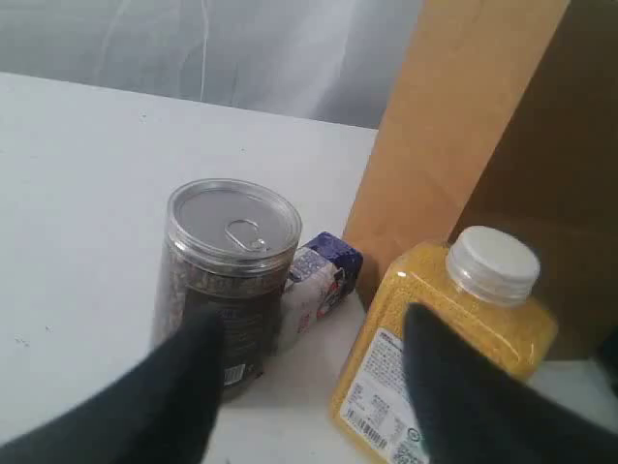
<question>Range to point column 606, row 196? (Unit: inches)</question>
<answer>Estimated at 12.2 inches.</answer>
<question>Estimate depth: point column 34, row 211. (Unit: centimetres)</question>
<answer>It's about 40.6 centimetres away.</answer>
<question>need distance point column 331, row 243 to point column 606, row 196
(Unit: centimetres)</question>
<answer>Around 19.5 centimetres.</answer>
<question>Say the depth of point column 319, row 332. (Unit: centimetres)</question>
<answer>Estimated at 37.7 centimetres.</answer>
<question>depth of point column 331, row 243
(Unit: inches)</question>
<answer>The camera is 15.5 inches from point column 331, row 243.</answer>
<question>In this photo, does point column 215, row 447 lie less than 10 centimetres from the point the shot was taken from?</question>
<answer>Nope</answer>
